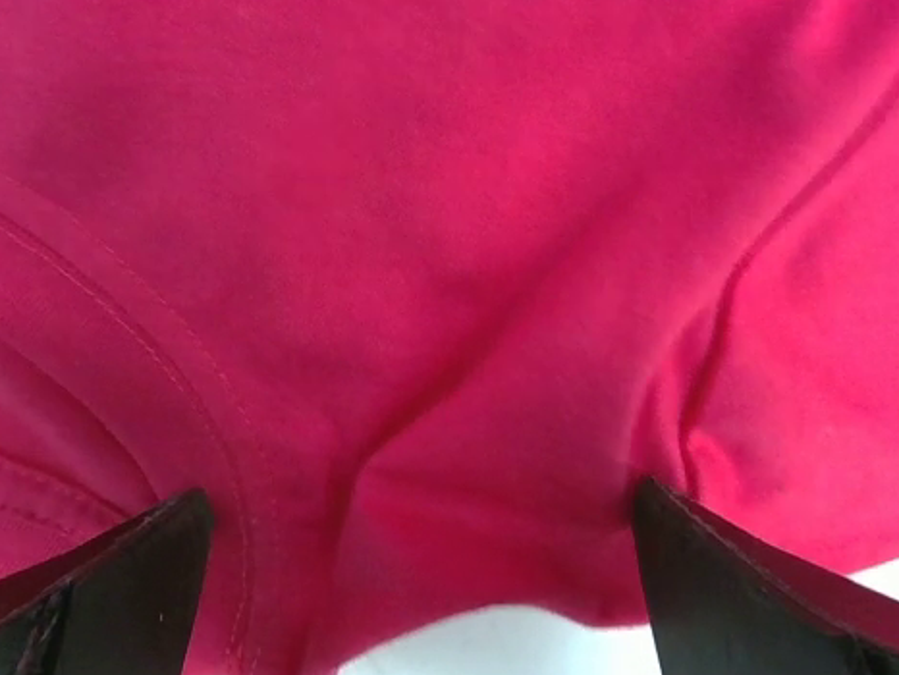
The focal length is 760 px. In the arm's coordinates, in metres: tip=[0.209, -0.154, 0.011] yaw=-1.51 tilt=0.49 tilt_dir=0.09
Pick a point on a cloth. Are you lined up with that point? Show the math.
Cloth: pixel (404, 247)
Spot straight below the gripper: (417, 504)
Gap right in the picture ≈ -0.002 m
Gap up in the picture ≈ 0.051 m
Picture right, in the arm's axes = (cos(yaw), sin(yaw)) = (cos(-1.51), sin(-1.51)) = (0.061, -0.998)
Picture up, in the arm's axes = (-sin(yaw), cos(yaw)) = (0.998, 0.061)
Move = gap right · picture right + gap up · picture up = -0.002 · (0.061, -0.998) + 0.051 · (0.998, 0.061) = (0.051, 0.005) m
New position = tip + move = (0.209, -0.154) + (0.051, 0.005) = (0.260, -0.149) m
Length of the move = √(0.051² + 0.005²) = 0.051 m
Lined up (within 0.02 m)? 0.051 ≥ 0.02, so no
